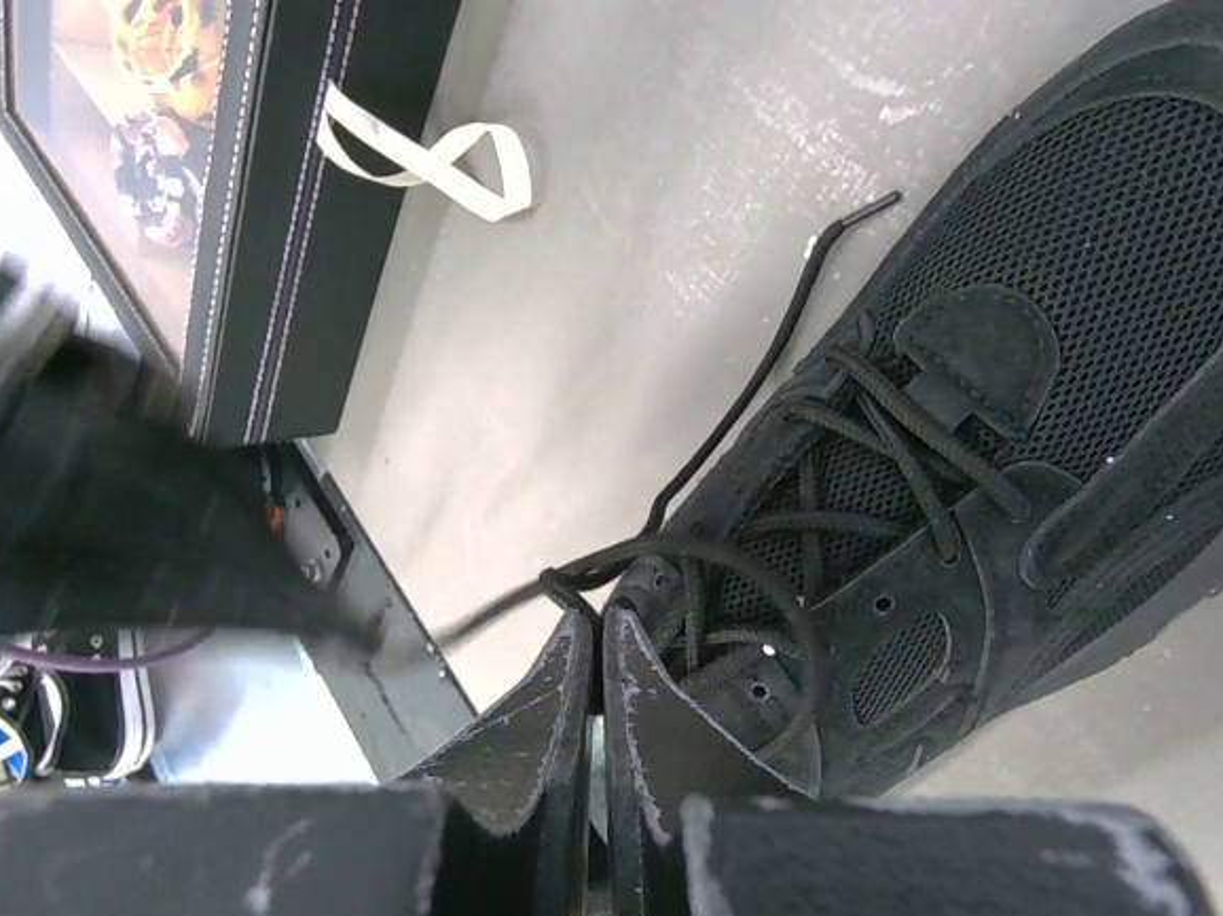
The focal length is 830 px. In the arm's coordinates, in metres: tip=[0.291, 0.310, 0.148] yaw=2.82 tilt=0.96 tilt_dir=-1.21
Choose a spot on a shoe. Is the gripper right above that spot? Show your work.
Shoe: at (1029, 453)
Going straight down, the gripper lands at: (703, 591)
Offset right in the picture ≈ 0.053 m
Offset up in the picture ≈ 0.030 m
Picture right, in the arm's axes = (cos(yaw), sin(yaw)) = (cos(2.82), sin(2.82)) = (-0.949, 0.316)
Picture up, in the arm's axes = (-sin(yaw), cos(yaw)) = (-0.316, -0.949)
Move = offset right × picture right + offset up × picture up = 0.053 × (-0.949, 0.316) + 0.030 × (-0.316, -0.949) = (-0.060, -0.012) m
New position = tip + move = (0.291, 0.310) + (-0.060, -0.012) = (0.231, 0.298) m
Length of the move = √((-0.060)² + (-0.012)²) = 0.061 m
Lined up (within 0.02 m)? 0.061 ≥ 0.02, so no
